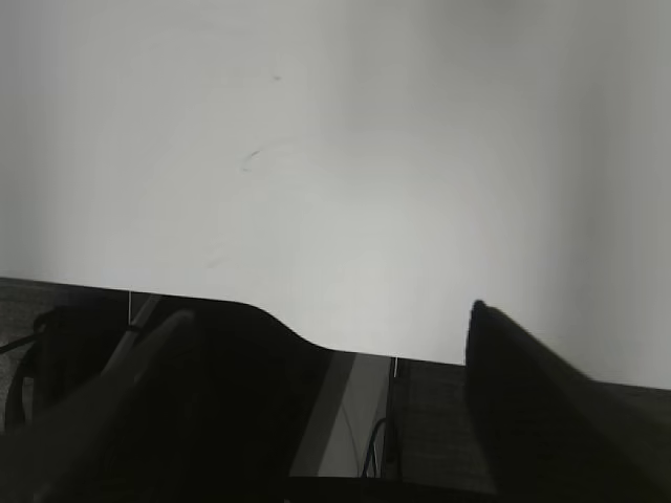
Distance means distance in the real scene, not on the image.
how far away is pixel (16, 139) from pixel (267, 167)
The Euclidean distance from pixel (267, 167) to pixel (16, 139) measures 164 mm.
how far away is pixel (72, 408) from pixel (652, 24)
The Euclidean distance from pixel (652, 24) to pixel (72, 408) measures 303 mm.
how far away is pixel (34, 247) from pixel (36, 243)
The Euclidean distance from pixel (36, 243) to pixel (34, 247) measures 4 mm.
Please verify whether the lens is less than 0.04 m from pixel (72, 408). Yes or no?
no
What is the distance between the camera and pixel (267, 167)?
The depth of pixel (267, 167) is 307 mm.
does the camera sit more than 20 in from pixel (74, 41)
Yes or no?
no
